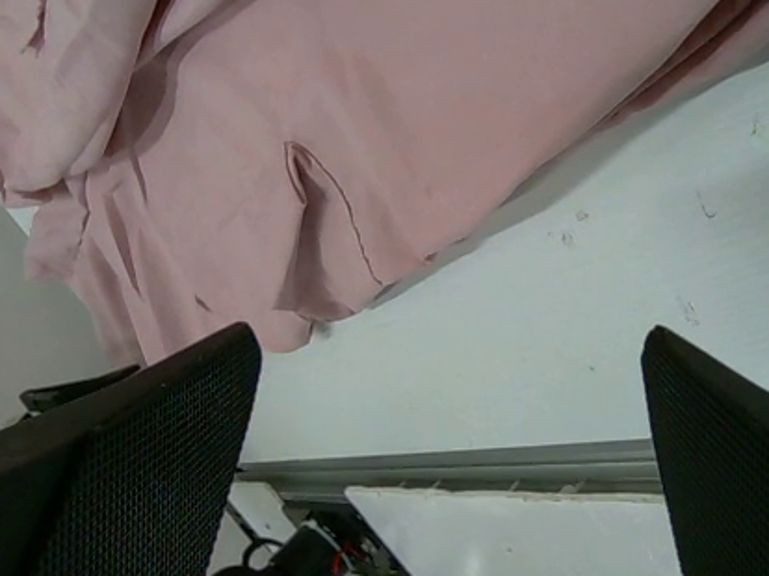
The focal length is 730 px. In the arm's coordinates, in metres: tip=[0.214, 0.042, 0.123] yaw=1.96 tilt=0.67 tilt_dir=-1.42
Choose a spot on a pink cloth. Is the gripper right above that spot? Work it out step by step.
Pink cloth: at (270, 36)
Going straight down, the gripper lands at: (694, 103)
Offset right in the image ~ -0.183 m
Offset up in the image ~ -0.029 m, ignoring height (the point only appears above the landing spot because of the viewpoint)
Image right, in the arm's axes = (cos(yaw), sin(yaw)) = (cos(1.96), sin(1.96)) = (-0.379, 0.925)
Image up, in the arm's axes = (-sin(yaw), cos(yaw)) = (-0.925, -0.379)
Move = offset right * image right + offset up * image up = -0.183 * (-0.379, 0.925) + (-0.029) * (-0.925, -0.379) = (0.096, -0.158) m
New position = tip + move = (0.214, 0.042) + (0.096, -0.158) = (0.310, -0.116) m
Length of the move = sqrt(0.096**2 + (-0.158)**2) = 0.185 m
Lined up (within 0.02 m)? 0.185 >= 0.02, so no
